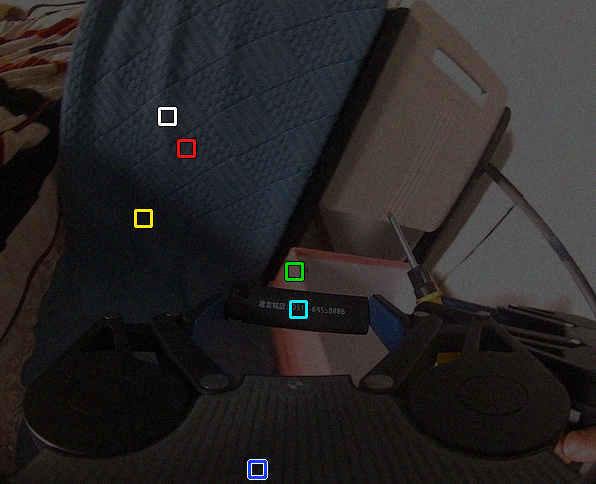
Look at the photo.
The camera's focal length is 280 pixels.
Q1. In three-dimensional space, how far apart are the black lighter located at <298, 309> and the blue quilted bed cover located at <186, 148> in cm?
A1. 26.5 centimeters

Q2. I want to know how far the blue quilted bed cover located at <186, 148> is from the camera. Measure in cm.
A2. 31.5 centimeters

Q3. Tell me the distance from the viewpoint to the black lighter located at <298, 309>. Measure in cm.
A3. 14.3 centimeters

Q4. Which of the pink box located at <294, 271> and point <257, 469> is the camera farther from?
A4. the pink box located at <294, 271>

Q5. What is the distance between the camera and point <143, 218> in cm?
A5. 36.1 centimeters

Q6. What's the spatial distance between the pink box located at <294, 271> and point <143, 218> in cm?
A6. 23.4 centimeters

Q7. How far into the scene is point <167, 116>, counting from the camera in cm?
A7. 28.3 centimeters

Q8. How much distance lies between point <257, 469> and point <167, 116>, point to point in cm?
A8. 34.0 centimeters

